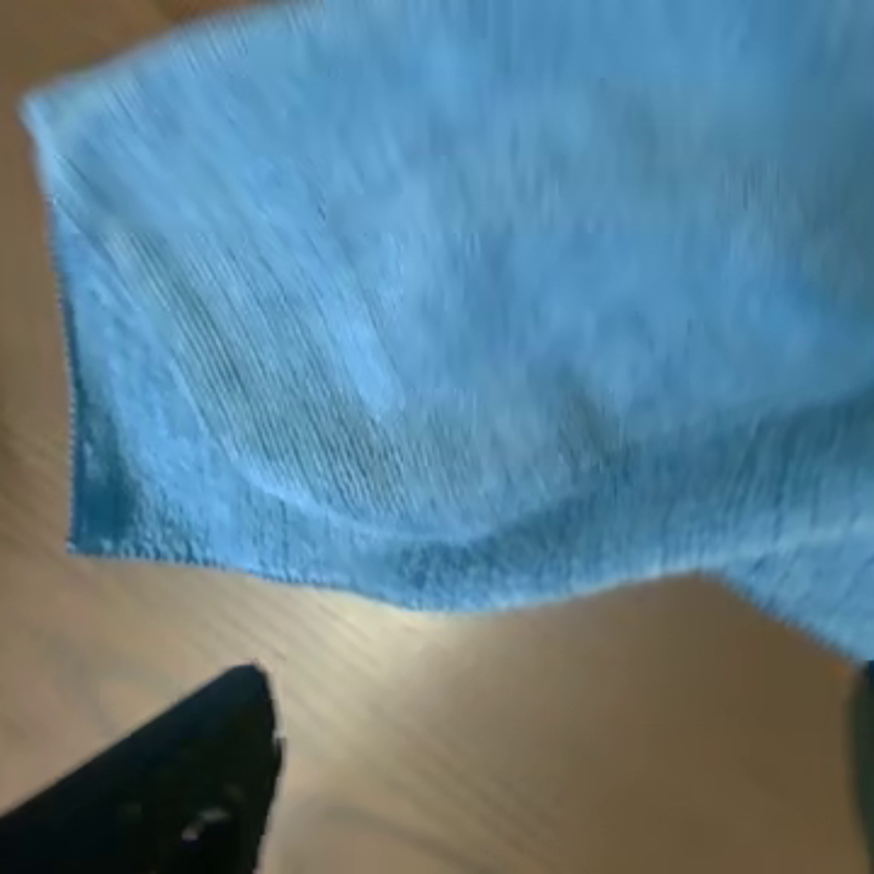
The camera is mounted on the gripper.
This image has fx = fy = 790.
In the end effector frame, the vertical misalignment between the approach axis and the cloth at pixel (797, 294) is 1 inch up.
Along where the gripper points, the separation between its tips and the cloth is 4 inches.
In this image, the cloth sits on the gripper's right.
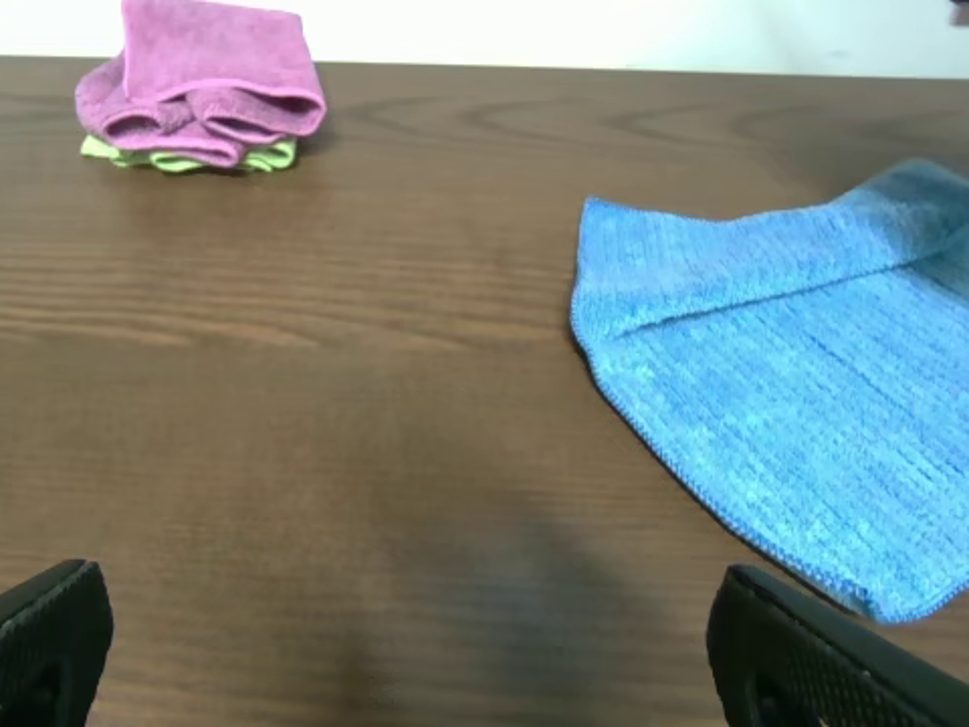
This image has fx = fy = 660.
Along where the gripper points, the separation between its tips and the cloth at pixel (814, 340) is 9 inches.
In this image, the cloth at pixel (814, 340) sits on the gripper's right.
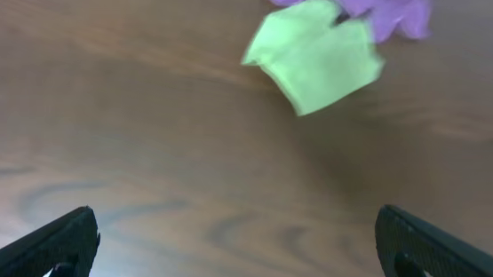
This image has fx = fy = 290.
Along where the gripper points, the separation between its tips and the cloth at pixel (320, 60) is 14 inches.
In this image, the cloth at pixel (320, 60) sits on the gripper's right.
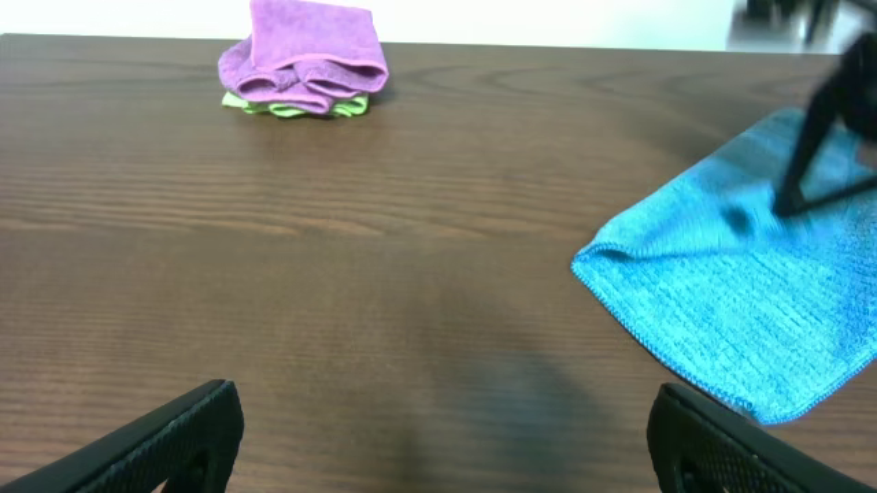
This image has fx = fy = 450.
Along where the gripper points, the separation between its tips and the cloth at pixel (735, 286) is 7 inches.
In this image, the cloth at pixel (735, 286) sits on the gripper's right.
